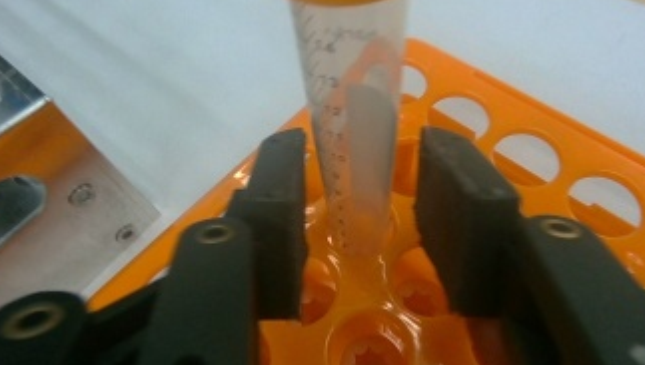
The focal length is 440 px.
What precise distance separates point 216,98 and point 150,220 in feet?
0.217

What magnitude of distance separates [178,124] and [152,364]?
168 millimetres

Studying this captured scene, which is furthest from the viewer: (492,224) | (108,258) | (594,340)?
(108,258)

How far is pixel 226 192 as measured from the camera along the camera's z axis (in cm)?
11.5

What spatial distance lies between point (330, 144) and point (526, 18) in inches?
7.40

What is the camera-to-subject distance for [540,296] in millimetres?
60

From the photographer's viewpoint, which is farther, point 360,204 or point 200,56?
point 200,56

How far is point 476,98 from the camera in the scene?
0.132 m

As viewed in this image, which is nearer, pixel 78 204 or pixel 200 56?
pixel 78 204

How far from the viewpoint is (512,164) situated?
0.399 ft

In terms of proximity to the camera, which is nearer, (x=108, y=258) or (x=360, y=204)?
(x=360, y=204)

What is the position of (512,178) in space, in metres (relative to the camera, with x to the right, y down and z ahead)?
(0.053, -0.001, 0.120)

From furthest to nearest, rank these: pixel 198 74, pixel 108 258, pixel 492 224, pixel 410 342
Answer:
pixel 198 74, pixel 108 258, pixel 410 342, pixel 492 224

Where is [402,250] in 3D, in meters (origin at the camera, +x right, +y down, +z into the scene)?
(0.020, 0.017, 0.111)

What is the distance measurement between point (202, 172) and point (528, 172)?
0.128m

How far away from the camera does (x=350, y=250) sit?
0.361ft

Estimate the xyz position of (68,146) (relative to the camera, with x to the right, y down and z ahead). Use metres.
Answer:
(-0.075, -0.011, 0.130)

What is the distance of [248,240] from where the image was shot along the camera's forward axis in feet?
0.225

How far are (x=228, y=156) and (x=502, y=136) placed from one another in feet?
0.374

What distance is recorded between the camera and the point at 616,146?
0.385ft

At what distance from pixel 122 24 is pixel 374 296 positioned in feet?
0.713

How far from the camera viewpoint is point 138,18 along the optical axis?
0.795 feet

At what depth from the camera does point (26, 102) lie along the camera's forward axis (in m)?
0.117
